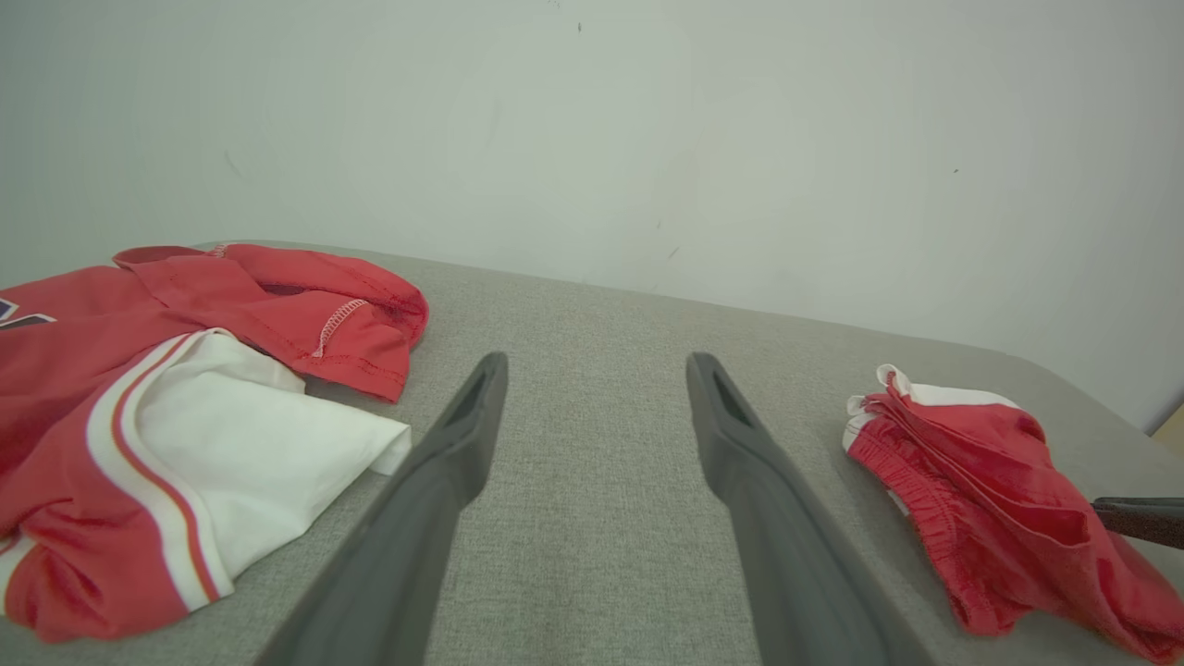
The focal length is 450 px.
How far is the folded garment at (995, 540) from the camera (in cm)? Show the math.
Actual span ≈ 7.5 cm
Opposite edges: (944, 582), (1068, 481)
Span in pixels = sqrt((1068 - 944)^2 + (582 - 481)^2) = 160 px
Depth = focal length * actual span / span in pixels = 450 * 7.5 / 160 = 21.1 cm
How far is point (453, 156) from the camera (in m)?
0.56
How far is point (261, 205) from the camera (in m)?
0.56
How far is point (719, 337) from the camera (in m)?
0.40
